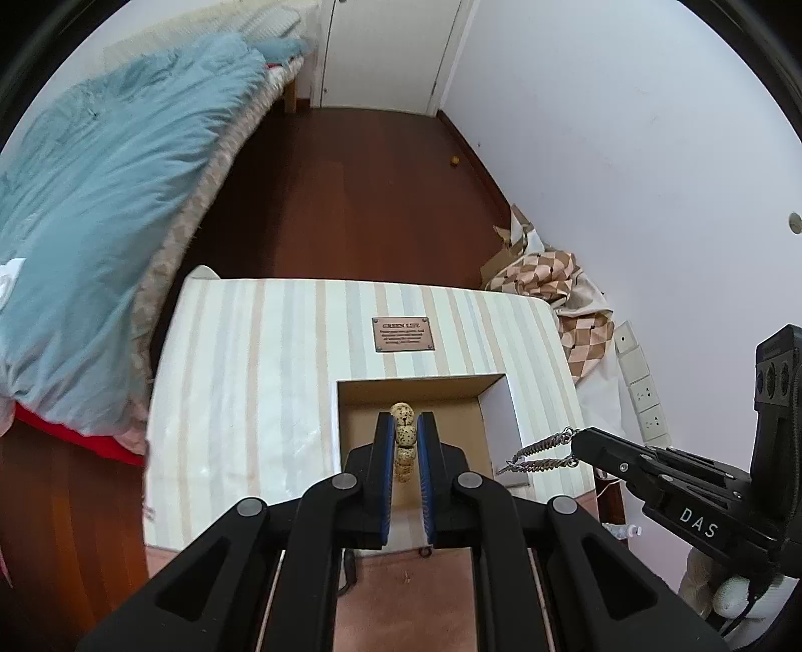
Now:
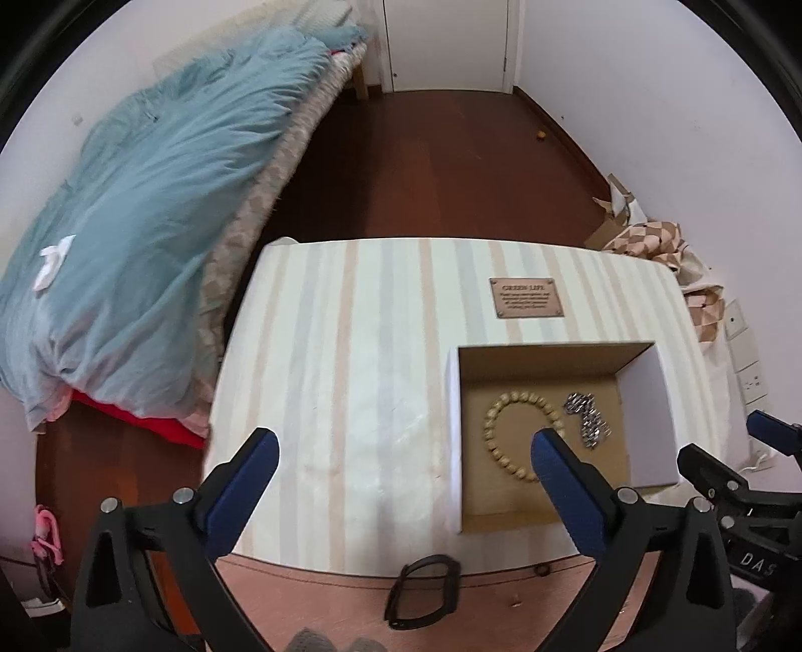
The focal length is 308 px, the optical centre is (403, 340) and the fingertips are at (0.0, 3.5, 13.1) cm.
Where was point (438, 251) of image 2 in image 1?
[331, 291]
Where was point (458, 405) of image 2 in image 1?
[337, 427]
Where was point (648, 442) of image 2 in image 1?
[505, 452]
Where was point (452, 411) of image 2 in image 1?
[333, 430]
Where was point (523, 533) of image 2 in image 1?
[403, 522]
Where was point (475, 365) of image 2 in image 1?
[353, 393]
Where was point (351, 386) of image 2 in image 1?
[259, 407]
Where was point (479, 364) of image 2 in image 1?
[356, 393]
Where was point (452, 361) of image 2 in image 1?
[333, 393]
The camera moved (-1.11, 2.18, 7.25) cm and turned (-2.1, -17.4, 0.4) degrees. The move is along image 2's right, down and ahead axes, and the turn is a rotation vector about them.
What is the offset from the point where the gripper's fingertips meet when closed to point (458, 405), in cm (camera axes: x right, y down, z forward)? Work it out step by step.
In image 1: (337, 427)
Lens distortion: too large to triangulate
Depth ~ 18.3 cm
Right of the camera ~ 3.4 cm
Down from the camera ~ 4.0 cm
Offset = (right, down, depth) - fingertips = (3.4, 4.0, 18.3) - (0.0, 3.5, 13.1) = (3.4, 0.5, 5.2) cm
Between the fingers? no
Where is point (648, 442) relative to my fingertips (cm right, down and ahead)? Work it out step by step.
In image 1: (505, 452)
Lens distortion: too large to triangulate
Depth ~ 18.7 cm
Right of the camera ~ 20.7 cm
Down from the camera ~ 8.6 cm
Offset = (right, down, depth) - fingertips = (20.7, 8.6, 18.7) - (0.0, 3.5, 13.1) = (20.7, 5.1, 5.6) cm
Between the fingers? no
